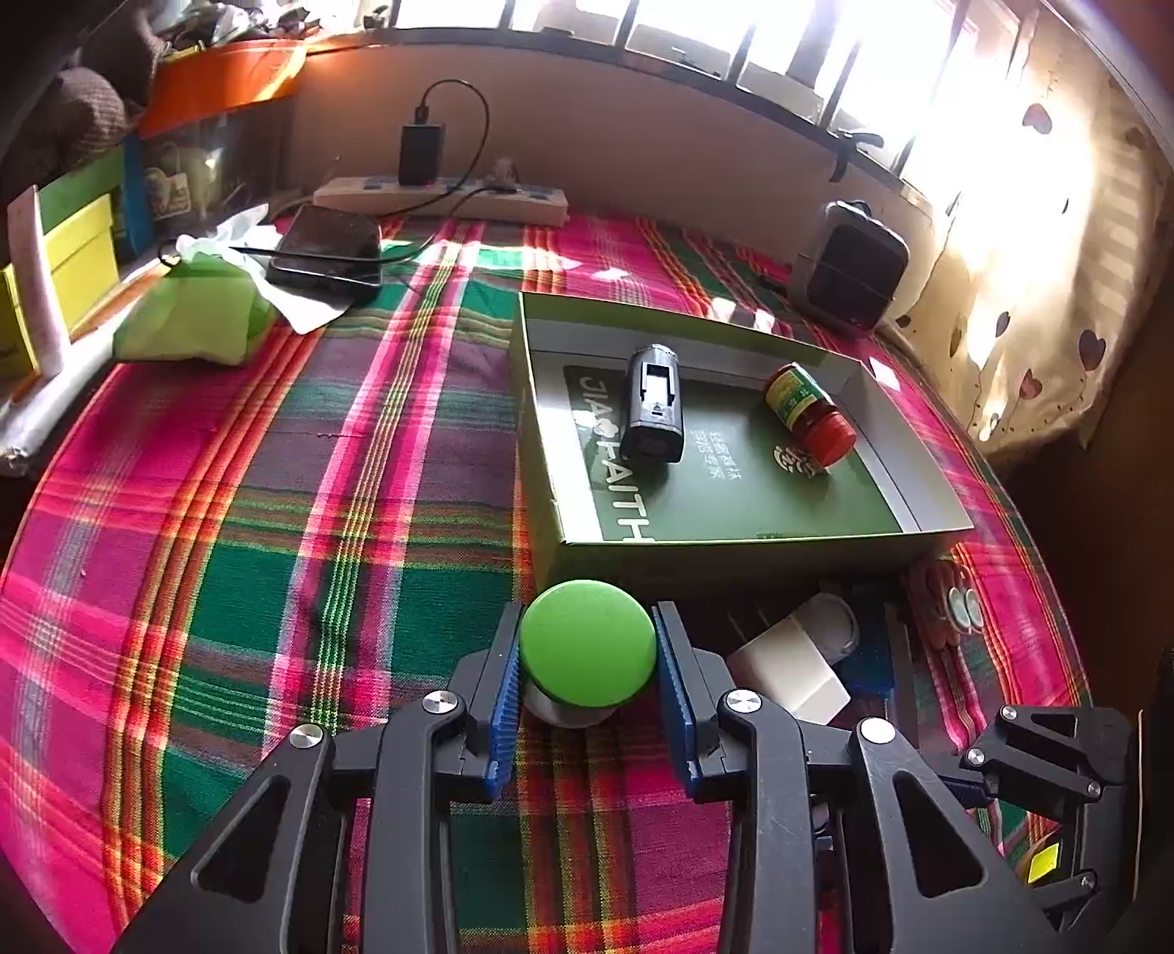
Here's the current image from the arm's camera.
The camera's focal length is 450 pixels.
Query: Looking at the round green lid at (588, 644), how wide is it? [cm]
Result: Best guess: 3.3 cm.
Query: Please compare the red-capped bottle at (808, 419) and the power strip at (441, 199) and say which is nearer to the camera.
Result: That would be the red-capped bottle.
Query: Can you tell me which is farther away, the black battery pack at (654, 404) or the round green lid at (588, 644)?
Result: the black battery pack
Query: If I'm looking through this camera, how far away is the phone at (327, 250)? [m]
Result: Around 0.229 m.
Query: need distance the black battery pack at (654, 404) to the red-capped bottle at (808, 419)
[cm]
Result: It's about 9.4 cm.
